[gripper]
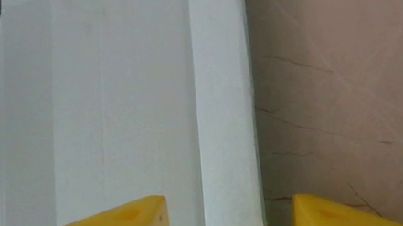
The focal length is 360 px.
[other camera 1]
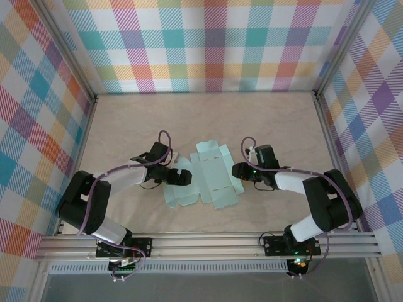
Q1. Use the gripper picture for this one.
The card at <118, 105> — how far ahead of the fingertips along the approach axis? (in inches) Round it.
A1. Around 3 inches

